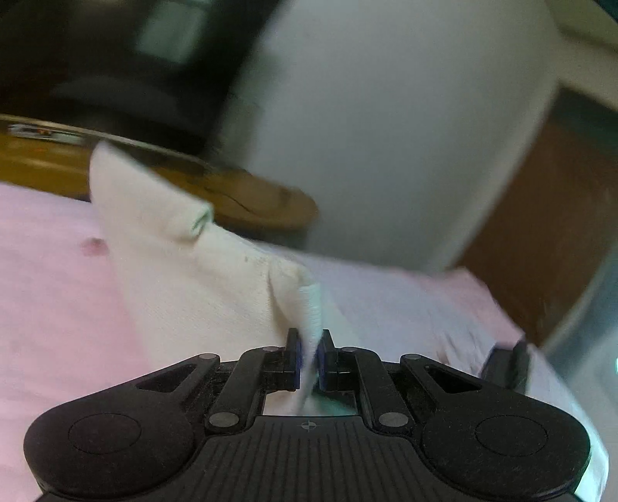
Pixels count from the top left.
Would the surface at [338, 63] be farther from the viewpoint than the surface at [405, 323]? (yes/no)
Yes
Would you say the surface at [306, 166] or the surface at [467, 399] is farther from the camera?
The surface at [306, 166].
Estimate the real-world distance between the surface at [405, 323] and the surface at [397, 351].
Roughly 0.103m.
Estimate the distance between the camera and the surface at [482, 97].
Looks like 1.121m.
